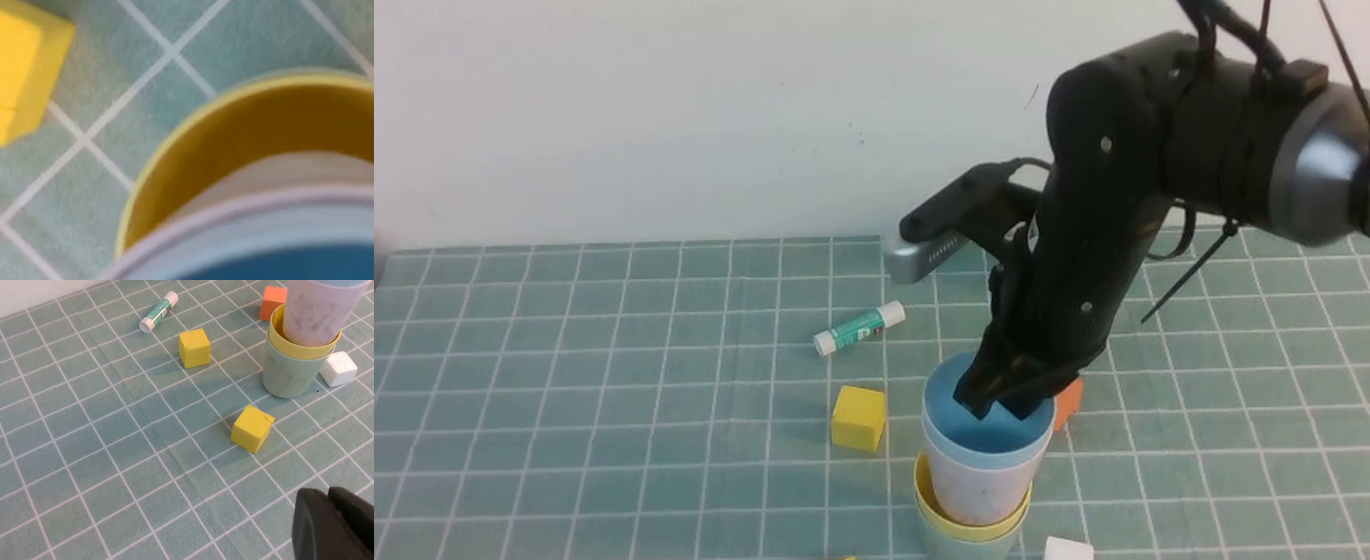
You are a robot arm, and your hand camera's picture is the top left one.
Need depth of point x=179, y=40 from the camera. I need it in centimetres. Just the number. 29.2
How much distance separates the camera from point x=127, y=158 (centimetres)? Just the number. 29.9
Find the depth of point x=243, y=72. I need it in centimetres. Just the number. 28.9
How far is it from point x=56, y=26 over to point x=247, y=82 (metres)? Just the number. 0.064
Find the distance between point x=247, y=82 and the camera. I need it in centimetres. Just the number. 28.9
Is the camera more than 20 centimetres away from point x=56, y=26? Yes
